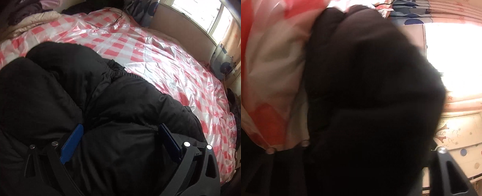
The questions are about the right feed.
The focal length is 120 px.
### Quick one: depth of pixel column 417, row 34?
105.1cm

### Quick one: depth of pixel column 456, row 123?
159.3cm

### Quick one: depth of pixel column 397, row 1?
79.4cm

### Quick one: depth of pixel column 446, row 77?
129.0cm

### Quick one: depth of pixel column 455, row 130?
152.8cm

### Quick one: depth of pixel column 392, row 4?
82.9cm

